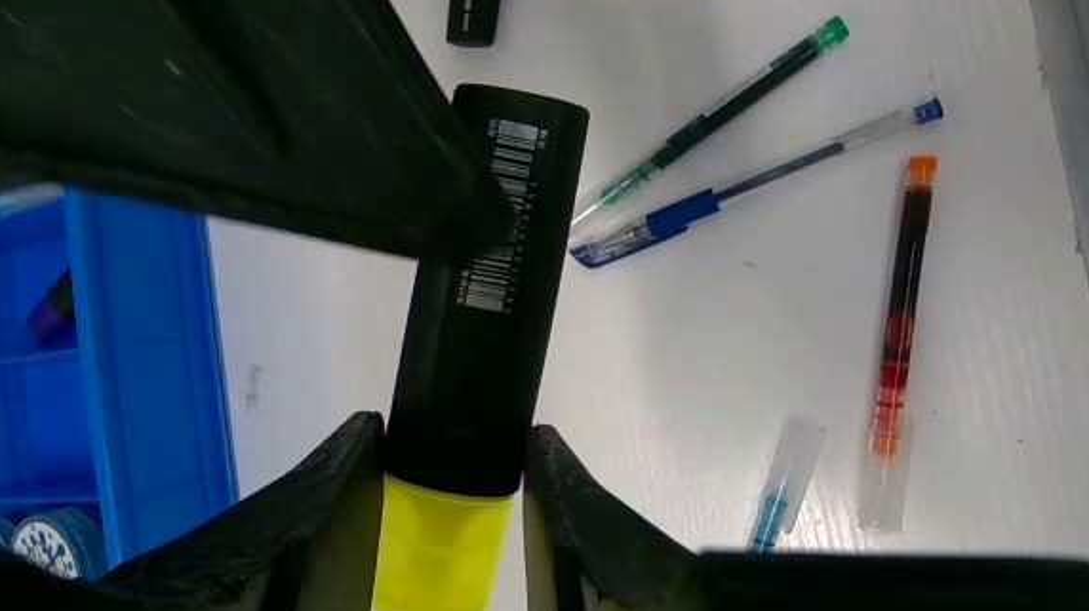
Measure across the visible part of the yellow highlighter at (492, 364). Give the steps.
Actual size ≈ 2.6 cm
Edge pixels: (404, 347), (542, 374)
Apparent size = sqrt((542 - 404)^2 + (374 - 347)^2) = 141 px
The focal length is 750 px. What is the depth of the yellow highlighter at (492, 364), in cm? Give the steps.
Depth = focal length * actual size / apparent size = 750 * 2.6 / 141 = 13.8 cm
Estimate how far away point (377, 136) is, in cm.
10.3
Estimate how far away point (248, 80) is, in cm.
9.8
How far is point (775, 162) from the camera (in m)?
0.30
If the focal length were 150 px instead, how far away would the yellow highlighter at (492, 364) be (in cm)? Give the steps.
Depth = focal length * actual size / apparent size = 150 * 2.6 / 141 = 2.8 cm
